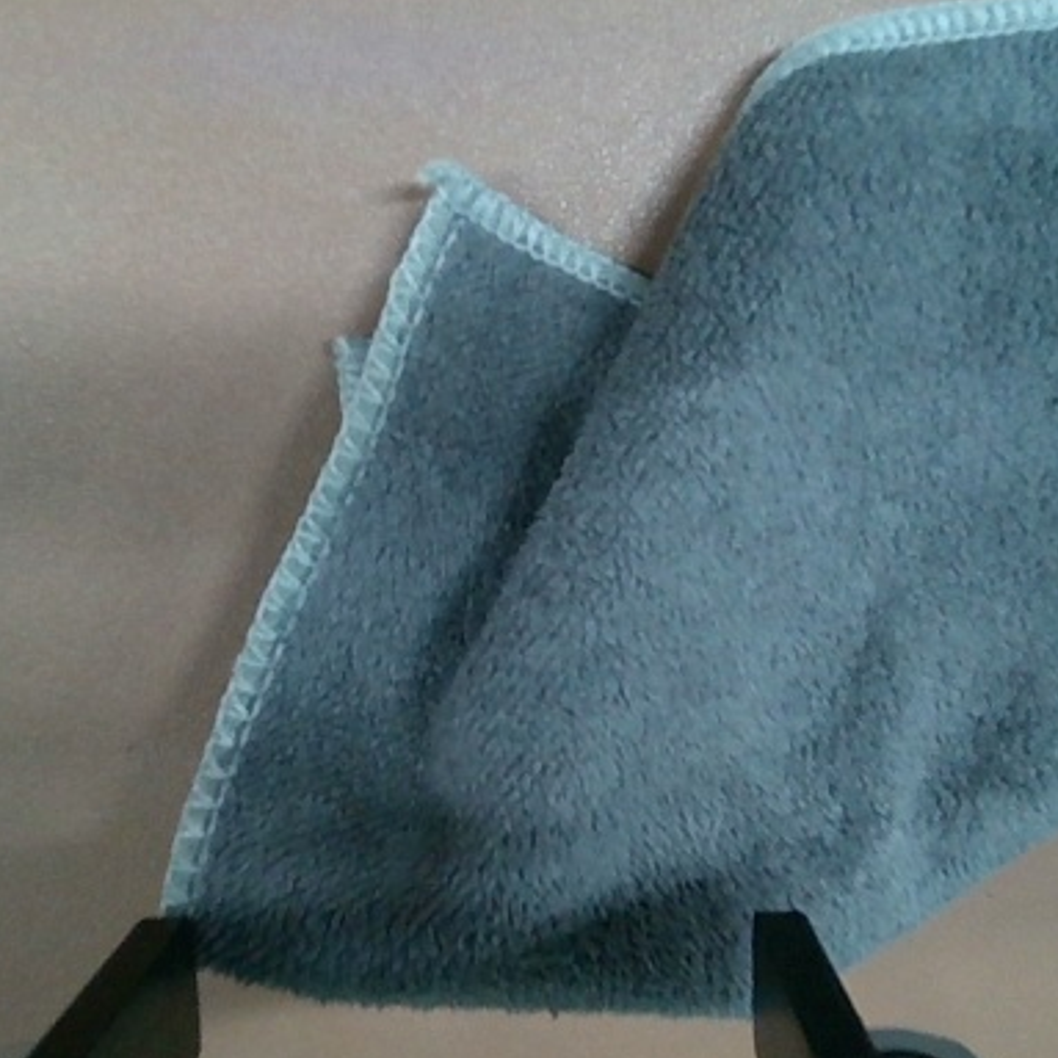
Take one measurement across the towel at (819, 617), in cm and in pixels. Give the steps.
True size: about 13.6 cm
Edge pixels: (751, 91), (864, 957)
Size in pixels = sqrt((864 - 751)^2 + (957 - 91)^2) = 873 px
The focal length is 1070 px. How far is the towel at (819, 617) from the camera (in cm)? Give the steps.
Distance = focal length * true size / size in pixels = 1070 * 13.6 / 873 = 16.7 cm
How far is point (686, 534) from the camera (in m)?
0.15
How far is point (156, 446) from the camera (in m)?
0.16
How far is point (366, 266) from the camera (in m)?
0.16
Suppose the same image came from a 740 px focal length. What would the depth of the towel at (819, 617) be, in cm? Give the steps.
Distance = focal length * true size / size in pixels = 740 * 13.6 / 873 = 11.5 cm
